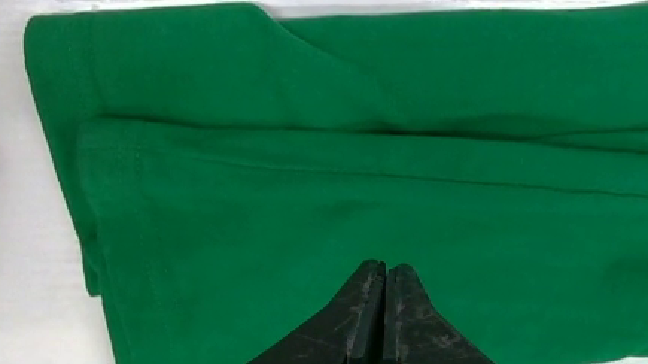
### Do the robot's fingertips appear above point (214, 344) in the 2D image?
Yes.

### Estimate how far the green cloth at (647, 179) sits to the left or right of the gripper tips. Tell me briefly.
From here, 10.6 cm to the right.

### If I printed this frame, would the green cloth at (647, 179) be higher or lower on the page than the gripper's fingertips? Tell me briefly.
In the frame, the green cloth at (647, 179) appears higher than the gripper's fingertips.

